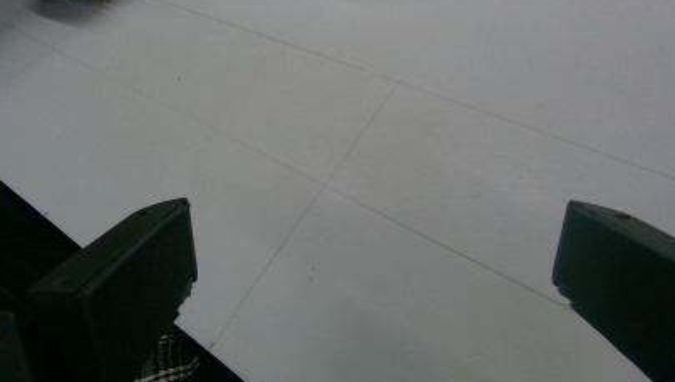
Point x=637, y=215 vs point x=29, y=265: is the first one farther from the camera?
no
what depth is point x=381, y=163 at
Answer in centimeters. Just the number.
22.3
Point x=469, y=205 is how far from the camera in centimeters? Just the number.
20.3
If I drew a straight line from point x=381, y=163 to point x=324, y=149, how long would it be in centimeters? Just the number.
3.8
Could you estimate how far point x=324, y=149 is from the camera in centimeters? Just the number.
23.4
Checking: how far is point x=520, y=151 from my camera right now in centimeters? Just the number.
21.4
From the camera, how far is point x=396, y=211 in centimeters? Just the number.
20.7
